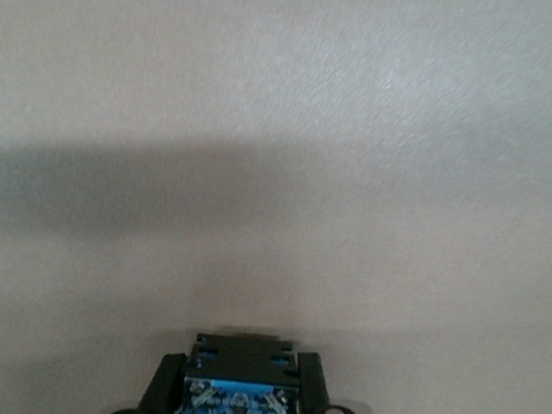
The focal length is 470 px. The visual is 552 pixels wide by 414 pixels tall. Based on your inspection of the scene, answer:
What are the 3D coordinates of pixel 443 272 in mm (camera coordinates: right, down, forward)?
(57, 23, 161)

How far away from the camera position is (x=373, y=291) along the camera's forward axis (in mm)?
161

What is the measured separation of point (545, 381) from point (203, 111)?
0.506ft

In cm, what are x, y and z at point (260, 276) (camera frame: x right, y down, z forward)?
(-0.5, 2.4, 15.8)

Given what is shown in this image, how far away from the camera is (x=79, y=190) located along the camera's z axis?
15.1 cm

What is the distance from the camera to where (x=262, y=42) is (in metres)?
0.146

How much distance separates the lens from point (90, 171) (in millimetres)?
151

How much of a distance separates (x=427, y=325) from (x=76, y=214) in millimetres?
125

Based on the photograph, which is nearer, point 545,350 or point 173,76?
point 173,76

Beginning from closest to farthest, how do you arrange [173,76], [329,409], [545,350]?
[329,409], [173,76], [545,350]

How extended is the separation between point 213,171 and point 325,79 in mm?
46

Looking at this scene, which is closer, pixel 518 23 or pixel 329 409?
pixel 329 409

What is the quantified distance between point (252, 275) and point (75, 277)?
0.195ft

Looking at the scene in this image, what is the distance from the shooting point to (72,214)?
15.3 cm

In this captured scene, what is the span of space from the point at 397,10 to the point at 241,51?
5.0 centimetres

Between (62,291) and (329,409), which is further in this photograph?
(62,291)

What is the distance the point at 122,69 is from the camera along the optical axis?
146 millimetres

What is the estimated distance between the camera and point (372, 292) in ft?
0.528

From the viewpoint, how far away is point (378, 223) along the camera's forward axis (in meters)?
0.157

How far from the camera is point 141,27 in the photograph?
5.67 inches

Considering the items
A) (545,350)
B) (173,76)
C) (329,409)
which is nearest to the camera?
(329,409)

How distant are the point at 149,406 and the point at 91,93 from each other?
95 millimetres

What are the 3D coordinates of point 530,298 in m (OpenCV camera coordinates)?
(0.089, 0.032, 0.164)
